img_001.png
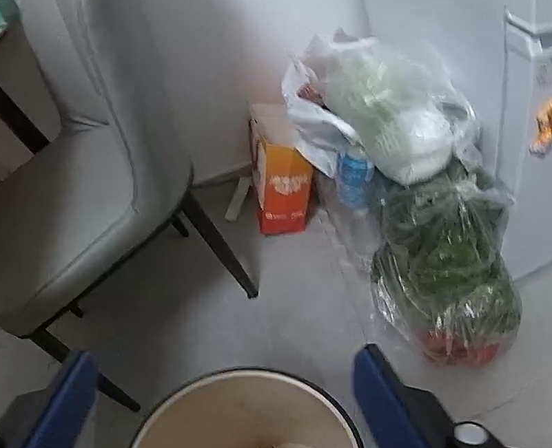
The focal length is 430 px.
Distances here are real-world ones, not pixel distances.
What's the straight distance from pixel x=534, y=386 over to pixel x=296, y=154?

roughly 0.703 m

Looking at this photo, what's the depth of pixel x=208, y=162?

roughly 1.137 m

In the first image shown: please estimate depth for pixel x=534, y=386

roughly 0.685 m

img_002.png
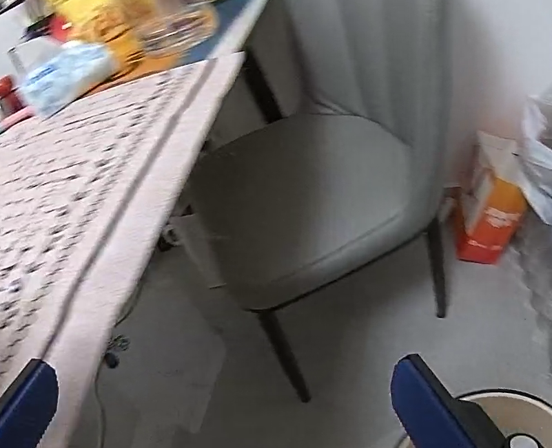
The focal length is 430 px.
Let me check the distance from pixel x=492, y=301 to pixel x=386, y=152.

roughly 0.504 m

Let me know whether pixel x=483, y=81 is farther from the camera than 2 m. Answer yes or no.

no

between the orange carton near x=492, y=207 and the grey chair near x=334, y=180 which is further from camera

the orange carton

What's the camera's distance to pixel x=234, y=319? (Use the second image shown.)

roughly 1.142 m

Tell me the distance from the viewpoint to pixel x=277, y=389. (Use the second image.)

roughly 0.952 m

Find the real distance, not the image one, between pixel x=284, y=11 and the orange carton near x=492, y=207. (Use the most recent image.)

roughly 0.638 m

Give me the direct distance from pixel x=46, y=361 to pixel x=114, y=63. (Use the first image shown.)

roughly 0.880 m

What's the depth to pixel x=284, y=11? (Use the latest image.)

roughly 0.838 m

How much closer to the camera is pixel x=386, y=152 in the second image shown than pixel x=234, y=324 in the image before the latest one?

0.202 m

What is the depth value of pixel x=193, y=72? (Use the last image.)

roughly 0.464 m

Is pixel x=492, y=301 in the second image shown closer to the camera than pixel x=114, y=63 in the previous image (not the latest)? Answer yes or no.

no

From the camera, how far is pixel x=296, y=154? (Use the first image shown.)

roughly 0.908 m

